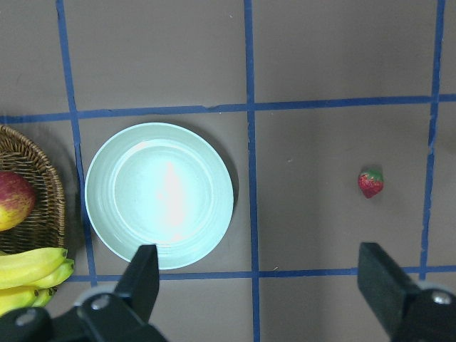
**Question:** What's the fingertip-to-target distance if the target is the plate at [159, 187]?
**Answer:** The fingertips are 31.7 centimetres from the plate at [159, 187].

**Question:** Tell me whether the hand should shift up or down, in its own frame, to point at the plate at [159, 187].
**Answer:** In the gripper's frame, the vertical direction toward the plate at [159, 187] is down.

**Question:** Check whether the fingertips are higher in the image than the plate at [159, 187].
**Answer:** No.

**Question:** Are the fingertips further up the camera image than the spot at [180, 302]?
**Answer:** Yes.

